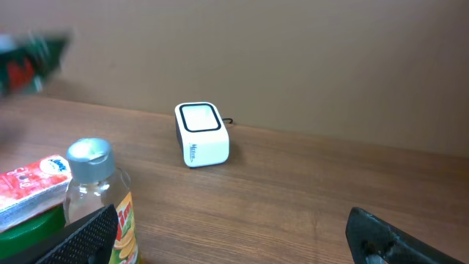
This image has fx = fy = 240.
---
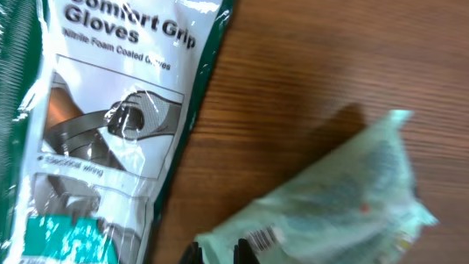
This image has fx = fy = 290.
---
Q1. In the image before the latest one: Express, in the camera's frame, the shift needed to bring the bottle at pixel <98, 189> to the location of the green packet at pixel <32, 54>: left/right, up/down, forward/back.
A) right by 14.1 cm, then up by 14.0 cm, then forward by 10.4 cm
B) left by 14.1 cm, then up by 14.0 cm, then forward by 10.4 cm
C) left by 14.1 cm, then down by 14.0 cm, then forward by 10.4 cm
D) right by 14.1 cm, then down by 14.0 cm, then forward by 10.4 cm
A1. B

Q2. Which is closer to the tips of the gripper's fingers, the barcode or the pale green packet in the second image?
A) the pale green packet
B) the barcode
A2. B

